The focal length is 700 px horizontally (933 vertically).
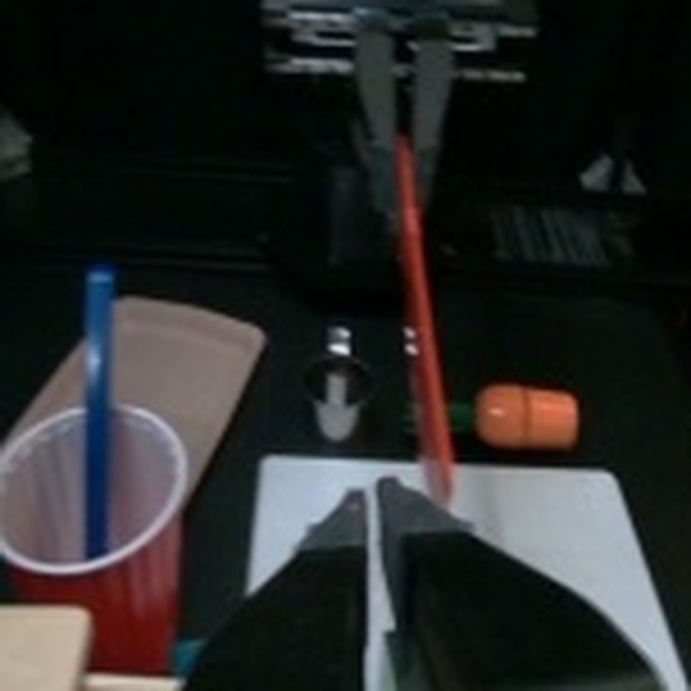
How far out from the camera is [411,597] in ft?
0.34

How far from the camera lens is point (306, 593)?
9.7cm

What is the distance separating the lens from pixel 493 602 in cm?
9.0

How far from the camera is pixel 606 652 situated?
0.08 meters

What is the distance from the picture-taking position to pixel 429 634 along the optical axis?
9.4 centimetres
